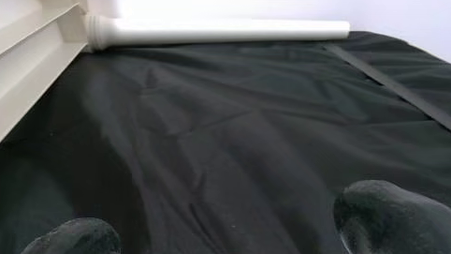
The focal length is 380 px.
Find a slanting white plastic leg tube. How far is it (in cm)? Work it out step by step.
Location: (108, 33)
Endpoints: (89, 32), (348, 32)
Size in the image = 348 - 89 = 259 px
Physical size ≈ 38.3 cm
Distance = focal length · physical size / size in the image = 380 · 38.3 / 259 = 56.2 cm
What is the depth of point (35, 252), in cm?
7.4
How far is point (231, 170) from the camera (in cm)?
28.5
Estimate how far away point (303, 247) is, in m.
0.207
